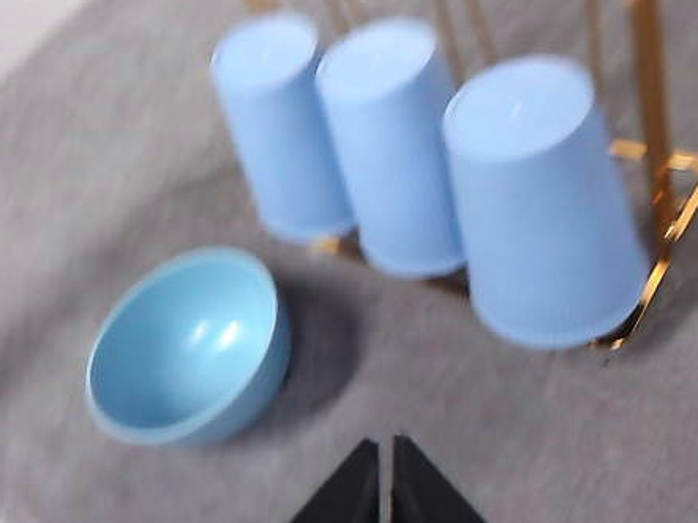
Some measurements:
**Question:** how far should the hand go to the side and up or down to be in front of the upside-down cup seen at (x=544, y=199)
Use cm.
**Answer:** You'd go 6.0 centimeters right and 0.8 centimeters up.

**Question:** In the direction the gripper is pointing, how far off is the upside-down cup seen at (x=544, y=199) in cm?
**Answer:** Looks like 15.5 centimeters.

